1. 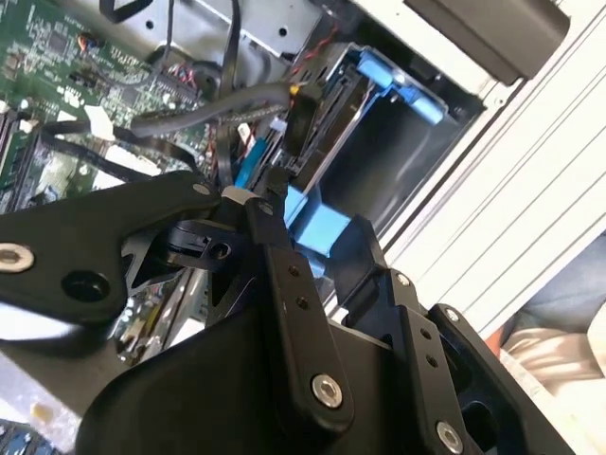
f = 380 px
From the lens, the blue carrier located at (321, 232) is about 20.7 centimetres away.
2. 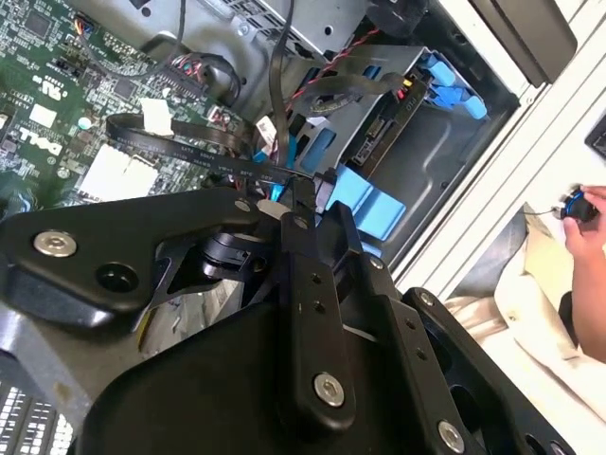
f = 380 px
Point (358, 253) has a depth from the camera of 12.4 centimetres.
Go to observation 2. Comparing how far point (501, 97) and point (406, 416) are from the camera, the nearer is point (406, 416).
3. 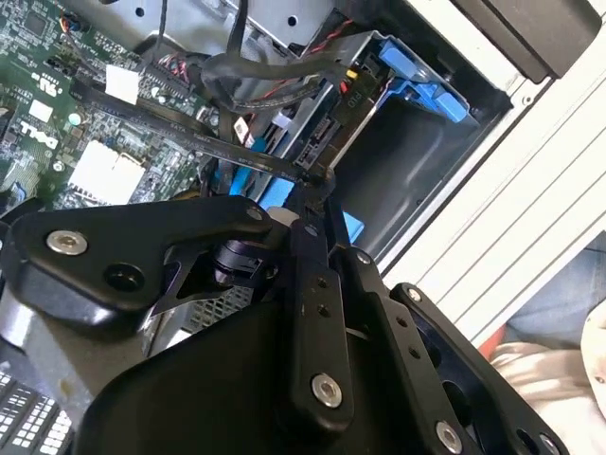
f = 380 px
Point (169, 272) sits 9.1 centimetres from the camera.
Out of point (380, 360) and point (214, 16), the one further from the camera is point (214, 16).
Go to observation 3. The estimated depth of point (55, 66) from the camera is 26.0 centimetres.
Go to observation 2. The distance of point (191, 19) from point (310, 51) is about 10.2 centimetres.
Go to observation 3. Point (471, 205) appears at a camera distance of 37.2 centimetres.
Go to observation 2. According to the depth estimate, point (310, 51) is 23.8 centimetres from the camera.
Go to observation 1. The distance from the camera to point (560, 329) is 68.3 centimetres.
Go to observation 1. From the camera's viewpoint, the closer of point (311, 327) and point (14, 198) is point (311, 327).
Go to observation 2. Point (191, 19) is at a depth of 27.4 centimetres.
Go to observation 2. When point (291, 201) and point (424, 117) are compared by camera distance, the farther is point (424, 117).
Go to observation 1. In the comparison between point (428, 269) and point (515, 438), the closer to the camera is point (515, 438).
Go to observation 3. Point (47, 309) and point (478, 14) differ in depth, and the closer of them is point (47, 309).
